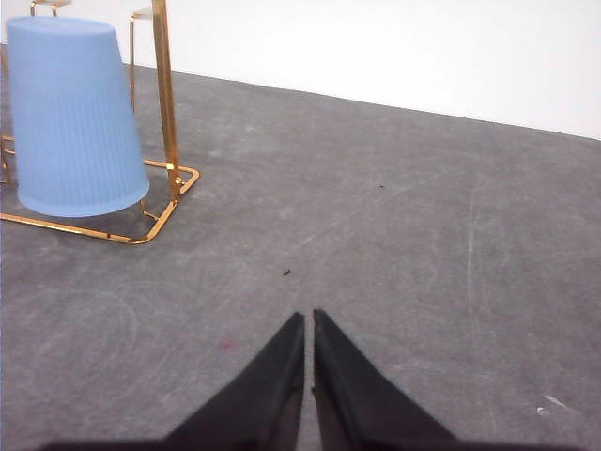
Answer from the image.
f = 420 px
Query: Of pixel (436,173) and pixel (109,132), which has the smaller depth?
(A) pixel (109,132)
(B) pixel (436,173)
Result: (A) pixel (109,132)
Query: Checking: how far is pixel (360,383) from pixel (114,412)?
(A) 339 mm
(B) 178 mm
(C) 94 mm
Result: (B) 178 mm
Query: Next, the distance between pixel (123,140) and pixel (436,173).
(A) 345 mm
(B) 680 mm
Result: (A) 345 mm
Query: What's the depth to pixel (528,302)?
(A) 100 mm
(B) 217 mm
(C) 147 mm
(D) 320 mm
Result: (D) 320 mm
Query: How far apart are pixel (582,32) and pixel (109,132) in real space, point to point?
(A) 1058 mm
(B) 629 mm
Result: (B) 629 mm
